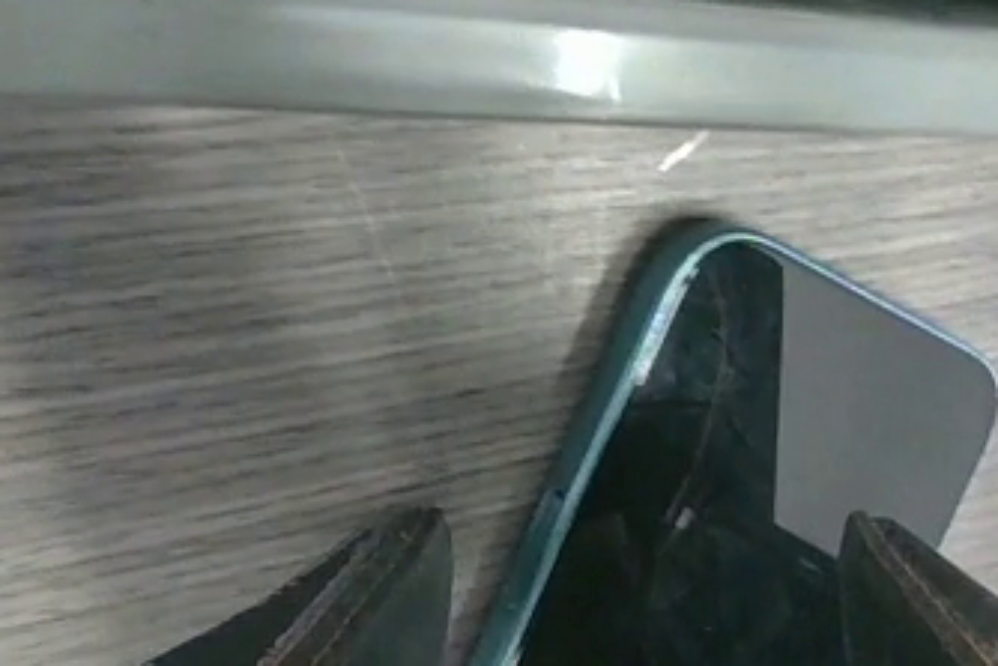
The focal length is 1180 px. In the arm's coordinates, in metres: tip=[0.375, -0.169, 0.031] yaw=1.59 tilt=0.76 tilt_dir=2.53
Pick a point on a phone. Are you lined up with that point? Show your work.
Phone: pixel (709, 595)
Spot straight below the gripper: (595, 503)
Error right in the image ≈ 0.019 m
Error up in the image ≈ -0.017 m
Image right, in the arm's axes = (cos(yaw), sin(yaw)) = (cos(1.59), sin(1.59)) = (-0.019, 1.000)
Image up, in the arm's axes = (-sin(yaw), cos(yaw)) = (-1.000, -0.019)
Move = error right × image right + error up × image up = 0.019 × (-0.019, 1.000) + (-0.017) × (-1.000, -0.019) = (0.017, 0.019) m
Goal = tip + move = (0.375, -0.169) + (0.017, 0.019) = (0.392, -0.150) m
Distance to move = √(0.017² + 0.019²) = 0.025 m
Lined up (within 0.02 m)? 0.025 ≥ 0.02, so no
